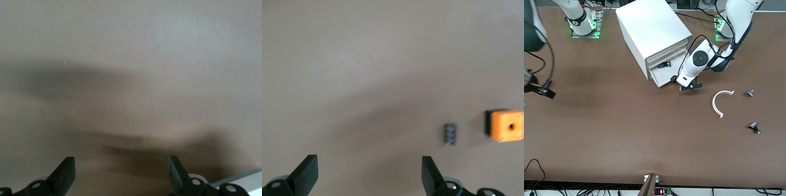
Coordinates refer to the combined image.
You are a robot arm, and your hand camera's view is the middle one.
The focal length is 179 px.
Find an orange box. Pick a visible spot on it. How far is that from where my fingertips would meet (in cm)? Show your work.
Where the fingertips would meet: pixel (371, 160), depth ≈ 16.4 cm
Orange box: pixel (506, 125), depth ≈ 49.1 cm
Ahead = object depth - fingertip depth = 49.1 - 16.4 = 32.7 cm
Right of the fingertips ≈ 35.5 cm
Down from the fingertips ≈ 2.2 cm
Total distance = √(ahead² + right² + down²) = √(32.7² + 35.5² + 2.2²) = 48.3 cm
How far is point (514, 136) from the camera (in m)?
0.496
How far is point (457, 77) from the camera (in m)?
0.521
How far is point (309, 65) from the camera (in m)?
0.464
